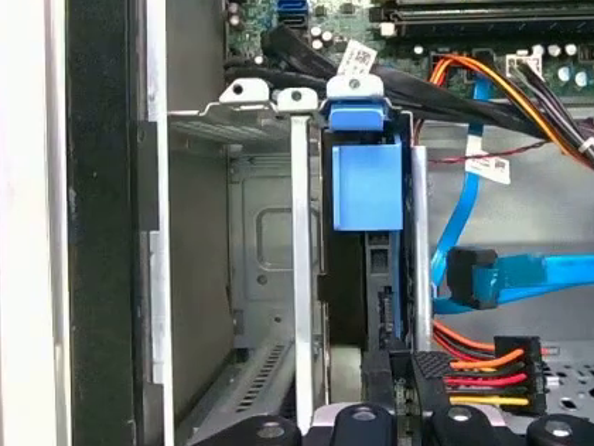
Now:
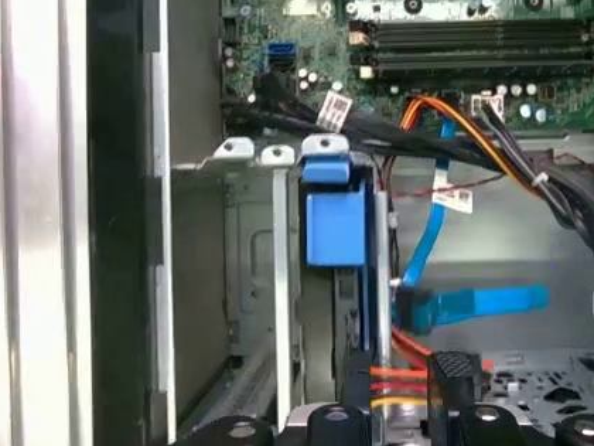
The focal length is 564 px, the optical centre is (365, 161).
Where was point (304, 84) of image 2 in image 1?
[318, 43]
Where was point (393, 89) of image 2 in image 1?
[417, 50]
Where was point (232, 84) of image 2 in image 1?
[237, 44]
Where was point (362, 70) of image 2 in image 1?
[383, 26]
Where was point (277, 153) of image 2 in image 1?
[297, 97]
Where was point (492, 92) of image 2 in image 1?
[529, 52]
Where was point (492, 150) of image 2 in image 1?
[534, 112]
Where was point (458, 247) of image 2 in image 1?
[492, 225]
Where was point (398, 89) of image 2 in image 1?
[422, 50]
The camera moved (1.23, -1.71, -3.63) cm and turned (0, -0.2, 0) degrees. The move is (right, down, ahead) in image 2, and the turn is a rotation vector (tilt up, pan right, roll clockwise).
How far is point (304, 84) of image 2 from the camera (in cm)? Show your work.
In image 1: (318, 43)
Lens distortion: small
With the camera's turn undone = (318, 43) rotated by (0, 0.2, 0) degrees = (320, 43)
Parallax in y = 43 - 84 = -41 px
Pixels from centre = 43 - 161 = -118 px
Depth = (focal length × move down - pixels from centre × move ahead) / parallax = (564 × (-1.71) - (-118) × (-3.63)) / (-41) = (-964.44 - 428.34) / (-41) = -1392.78 / (-41) = 34.0 cm
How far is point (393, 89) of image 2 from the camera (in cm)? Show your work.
In image 1: (417, 50)
Lens distortion: small
With the camera's turn undone = (417, 50) rotated by (0, 0.2, 0) degrees = (419, 50)
Parallax in y = 50 - 89 = -39 px
Pixels from centre = 50 - 161 = -111 px
Depth = (focal length × move down - pixels from centre × move ahead) / parallax = (564 × (-1.71) - (-111) × (-3.63)) / (-39) = (-964.44 - 402.93) / (-39) = -1367.37 / (-39) = 35.1 cm
